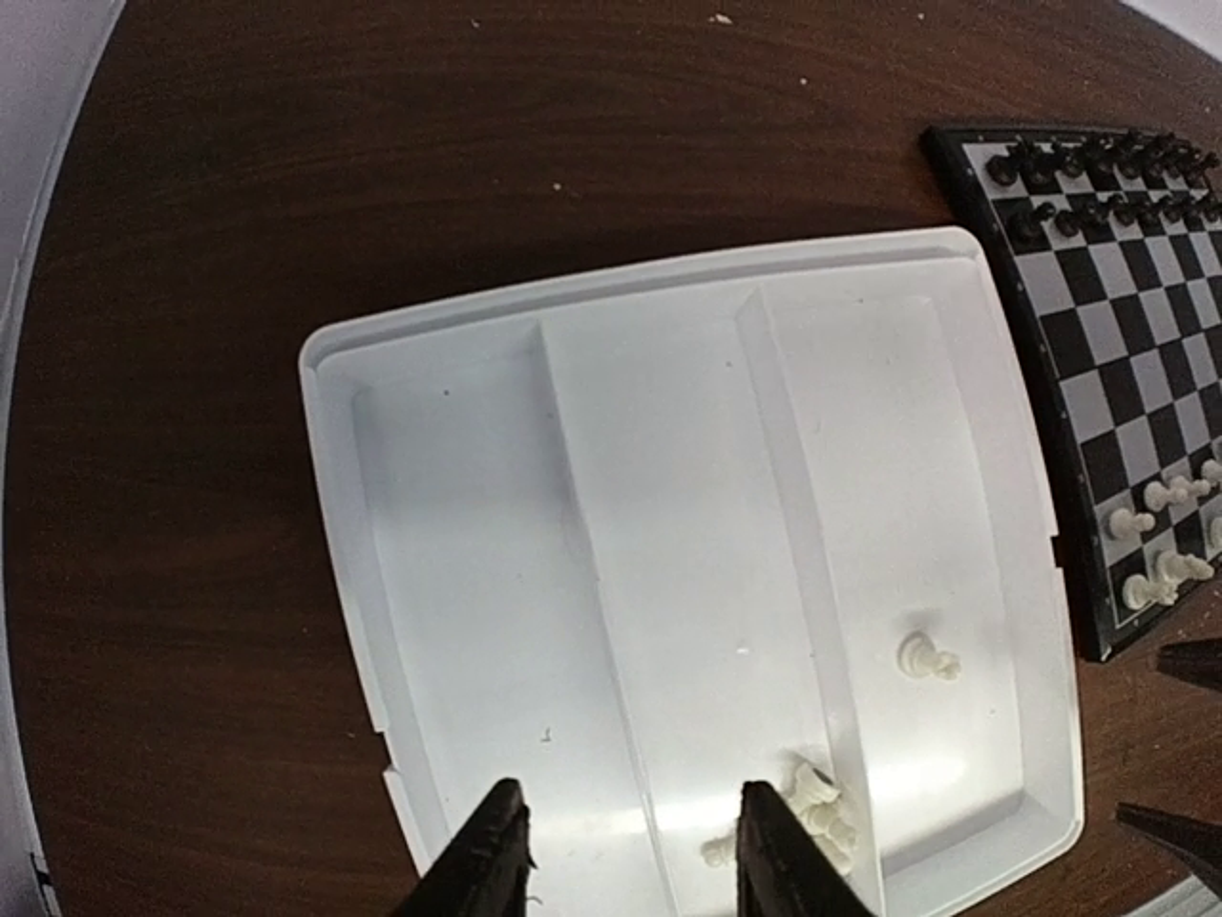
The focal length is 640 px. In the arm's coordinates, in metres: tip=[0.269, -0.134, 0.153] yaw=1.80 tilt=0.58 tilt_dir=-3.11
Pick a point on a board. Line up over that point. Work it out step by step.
Board: pixel (1114, 297)
Spot straight below the gripper: (585, 671)
Offset right in the image ≈ 0.278 m
Offset up in the image ≈ 0.176 m
Image right, in the arm's axes = (cos(yaw), sin(yaw)) = (cos(1.80), sin(1.80)) = (-0.227, 0.974)
Image up, in the arm's axes = (-sin(yaw), cos(yaw)) = (-0.974, -0.227)
Move = offset right × image right + offset up × image up = 0.278 × (-0.227, 0.974) + 0.176 × (-0.974, -0.227) = (-0.235, 0.231) m
Target = tip + move = (0.269, -0.134) + (-0.235, 0.231) = (0.034, 0.097) m
Distance to move = √((-0.235)² + 0.231²) = 0.330 m
Lined up already (within 0.02 m)? 0.330 ≥ 0.02, so no
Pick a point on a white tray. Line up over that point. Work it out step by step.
White tray: pixel (652, 507)
Spot straight below the gripper: (585, 671)
Offset right in the image ≈ 0.025 m
Offset up in the image ≈ 0.062 m
Image right, in the arm's axes = (cos(yaw), sin(yaw)) = (cos(1.80), sin(1.80)) = (-0.227, 0.974)
Image up, in the arm's axes = (-sin(yaw), cos(yaw)) = (-0.974, -0.227)
Move = offset right × image right + offset up × image up = 0.025 × (-0.227, 0.974) + 0.062 × (-0.974, -0.227) = (-0.066, 0.010) m
Target = tip + move = (0.269, -0.134) + (-0.066, 0.010) = (0.203, -0.124) m
Distance to move = √((-0.066)² + 0.010²) = 0.067 m
Lined up already (within 0.02 m)? 0.067 ≥ 0.02, so no
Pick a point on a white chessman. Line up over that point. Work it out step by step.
White chessman: pixel (1142, 591)
Spot straight below the gripper: (585, 671)
Offset right in the image ≈ 0.272 m
Offset up in the image ≈ 0.020 m
Image right, in the arm's axes = (cos(yaw), sin(yaw)) = (cos(1.80), sin(1.80)) = (-0.227, 0.974)
Image up, in the arm's axes = (-sin(yaw), cos(yaw)) = (-0.974, -0.227)
Move = offset right × image right + offset up × image up = 0.272 × (-0.227, 0.974) + 0.020 × (-0.974, -0.227) = (-0.081, 0.260) m
Target = tip + move = (0.269, -0.134) + (-0.081, 0.260) = (0.188, 0.126) m
Distance to move = √((-0.081)² + 0.260²) = 0.272 m
Lined up already (within 0.02 m)? 0.272 ≥ 0.02, so no
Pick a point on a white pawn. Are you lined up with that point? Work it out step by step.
White pawn: pixel (923, 660)
Spot straight below the gripper: (585, 671)
Offset right in the image ≈ 0.144 m
Offset up in the image ≈ -0.003 m
Image right, in the arm's axes = (cos(yaw), sin(yaw)) = (cos(1.80), sin(1.80)) = (-0.227, 0.974)
Image up, in the arm's axes = (-sin(yaw), cos(yaw)) = (-0.974, -0.227)
Move = offset right × image right + offset up × image up = 0.144 × (-0.227, 0.974) + (-0.003) × (-0.974, -0.227) = (-0.030, 0.141) m
Target = tip + move = (0.269, -0.134) + (-0.030, 0.141) = (0.239, 0.007) m
Distance to move = √((-0.030)² + 0.141²) = 0.144 m
Lined up (within 0.02 m)? 0.144 ≥ 0.02, so no
